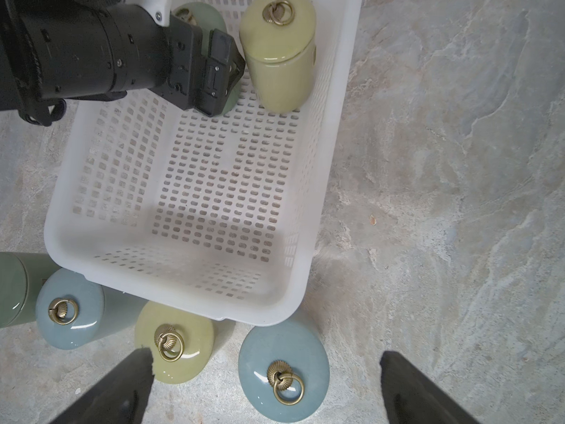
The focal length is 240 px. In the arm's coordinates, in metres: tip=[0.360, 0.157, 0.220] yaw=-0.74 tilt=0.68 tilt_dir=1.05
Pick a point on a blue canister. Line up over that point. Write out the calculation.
Blue canister: at (283, 363)
Going straight down, the gripper lands at: (287, 315)
Gap right in the picture ≈ -0.004 m
Gap up in the picture ≈ -0.037 m
Picture right, in the arm's axes = (cos(yaw), sin(yaw)) = (cos(-0.74), sin(-0.74)) = (0.738, -0.674)
Picture up, in the arm's axes = (-sin(yaw), cos(yaw)) = (0.674, 0.738)
Move = gap right × picture right + gap up × picture up = -0.004 × (0.738, -0.674) + (-0.037) × (0.674, 0.738) = (-0.028, -0.025) m
Target = tip + move = (0.360, 0.157) + (-0.028, -0.025) = (0.332, 0.132) m
Length of the move = √((-0.028)² + (-0.025)²) = 0.038 m
Lined up already (within 0.02 m)? 0.038 ≥ 0.02, so no
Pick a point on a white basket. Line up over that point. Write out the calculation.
White basket: at (184, 212)
Going straight down, the gripper lands at: (287, 315)
Gap right in the picture ≈ -0.152 m
Gap up in the picture ≈ 0.107 m
Picture right, in the arm's axes = (cos(yaw), sin(yaw)) = (cos(-0.74), sin(-0.74)) = (0.738, -0.674)
Picture up, in the arm's axes = (-sin(yaw), cos(yaw)) = (0.674, 0.738)
Move = gap right × picture right + gap up × picture up = -0.152 × (0.738, -0.674) + 0.107 × (0.674, 0.738) = (-0.040, 0.181) m
Target = tip + move = (0.360, 0.157) + (-0.040, 0.181) = (0.320, 0.338) m
Length of the move = √((-0.040)² + 0.181²) = 0.185 m
Lined up already (within 0.02 m)? 0.185 ≥ 0.02, so no
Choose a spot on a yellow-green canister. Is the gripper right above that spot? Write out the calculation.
Yellow-green canister: at (276, 24)
Going straight down, the gripper lands at: (287, 315)
Gap right in the picture ≈ -0.008 m
Gap up in the picture ≈ 0.257 m
Picture right, in the arm's axes = (cos(yaw), sin(yaw)) = (cos(-0.74), sin(-0.74)) = (0.738, -0.674)
Picture up, in the arm's axes = (-sin(yaw), cos(yaw)) = (0.674, 0.738)
Move = gap right × picture right + gap up × picture up = -0.008 × (0.738, -0.674) + 0.257 × (0.674, 0.738) = (0.167, 0.195) m
Target = tip + move = (0.360, 0.157) + (0.167, 0.195) = (0.527, 0.352) m
Length of the move = √(0.167² + 0.195²) = 0.257 m
Lined up (within 0.02 m)? 0.257 ≥ 0.02, so no
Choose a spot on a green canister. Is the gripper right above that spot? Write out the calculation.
Green canister: at (7, 277)
Going straight down, the gripper lands at: (287, 315)
Gap right in the picture ≈ -0.310 m
Gap up in the picture ≈ 0.023 m
Picture right, in the arm's axes = (cos(yaw), sin(yaw)) = (cos(-0.74), sin(-0.74)) = (0.738, -0.674)
Picture up, in the arm's axes = (-sin(yaw), cos(yaw)) = (0.674, 0.738)
Move = gap right × picture right + gap up × picture up = -0.310 × (0.738, -0.674) + 0.023 × (0.674, 0.738) = (-0.213, 0.226) m
Target = tip + move = (0.360, 0.157) + (-0.213, 0.226) = (0.147, 0.383) m
Length of the move = √((-0.213)² + 0.226²) = 0.311 m
Lined up (within 0.02 m)? 0.311 ≥ 0.02, so no
